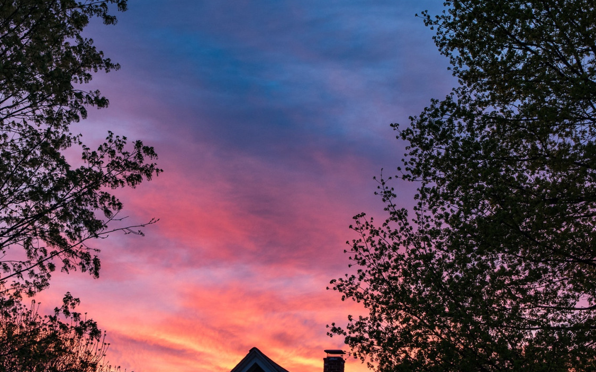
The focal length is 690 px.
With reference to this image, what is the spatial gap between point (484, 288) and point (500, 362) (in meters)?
1.23

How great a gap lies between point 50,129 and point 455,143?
6.37 meters

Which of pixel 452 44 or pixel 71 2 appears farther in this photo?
pixel 452 44

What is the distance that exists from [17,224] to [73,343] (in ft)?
8.73

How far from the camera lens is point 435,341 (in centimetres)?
1080

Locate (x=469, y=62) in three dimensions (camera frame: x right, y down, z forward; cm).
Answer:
(286, -207, 1177)

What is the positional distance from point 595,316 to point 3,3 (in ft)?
30.3

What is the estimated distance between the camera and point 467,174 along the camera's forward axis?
11.2 metres

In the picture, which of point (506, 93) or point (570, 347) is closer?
point (570, 347)

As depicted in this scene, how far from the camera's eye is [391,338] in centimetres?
1124

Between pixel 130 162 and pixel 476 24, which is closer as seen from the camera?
pixel 130 162

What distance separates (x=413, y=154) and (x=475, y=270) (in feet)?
7.41

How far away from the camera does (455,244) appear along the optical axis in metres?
10.9

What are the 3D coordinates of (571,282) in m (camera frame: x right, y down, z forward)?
(4.00, 1.42, 10.30)

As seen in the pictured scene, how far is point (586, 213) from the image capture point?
10.5m

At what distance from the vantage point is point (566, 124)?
10.8 meters

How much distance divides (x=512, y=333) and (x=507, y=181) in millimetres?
2404

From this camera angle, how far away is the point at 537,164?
11.0 meters

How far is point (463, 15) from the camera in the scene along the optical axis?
38.3 ft

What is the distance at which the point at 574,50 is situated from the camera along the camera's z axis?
1076 cm

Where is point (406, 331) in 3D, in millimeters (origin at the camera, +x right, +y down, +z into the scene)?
(1734, 2345, 11171)
